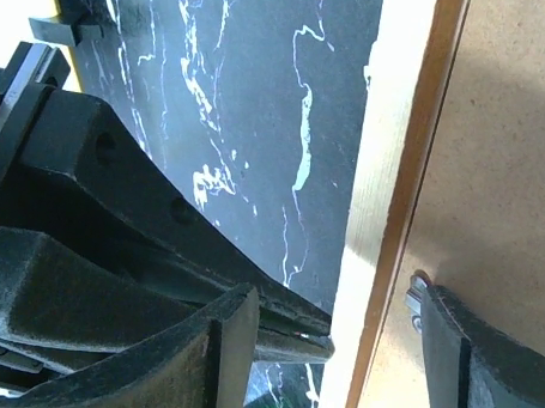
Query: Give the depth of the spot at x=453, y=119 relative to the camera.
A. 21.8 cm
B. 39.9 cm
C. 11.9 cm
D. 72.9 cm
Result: C
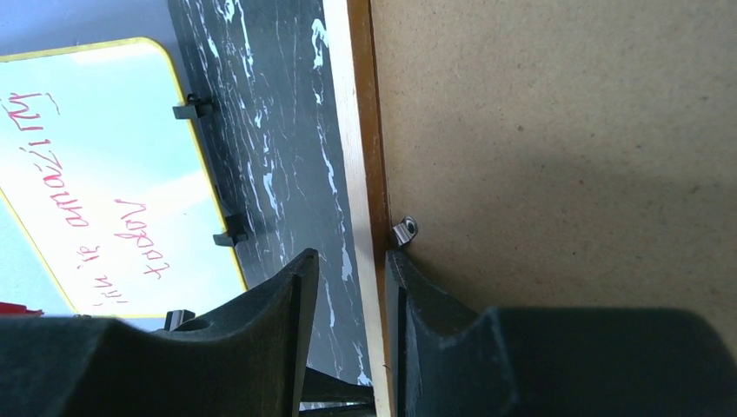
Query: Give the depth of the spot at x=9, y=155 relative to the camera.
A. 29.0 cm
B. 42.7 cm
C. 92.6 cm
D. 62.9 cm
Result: B
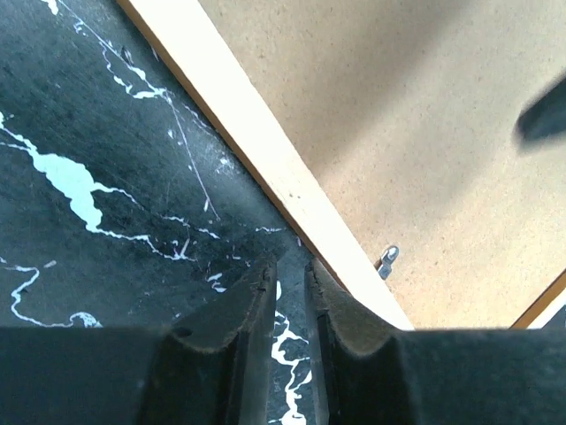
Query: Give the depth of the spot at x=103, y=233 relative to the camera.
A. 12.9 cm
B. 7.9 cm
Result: A
